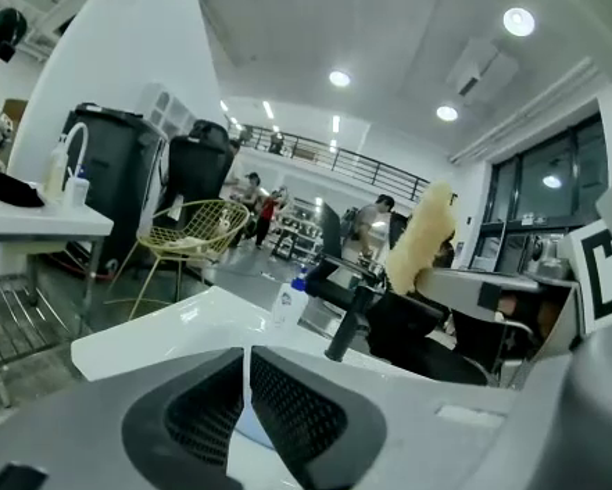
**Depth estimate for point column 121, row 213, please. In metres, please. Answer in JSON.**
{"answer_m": 0.95}

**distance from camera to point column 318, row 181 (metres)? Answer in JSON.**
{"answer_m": 6.01}

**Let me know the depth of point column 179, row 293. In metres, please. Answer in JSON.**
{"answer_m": 1.25}

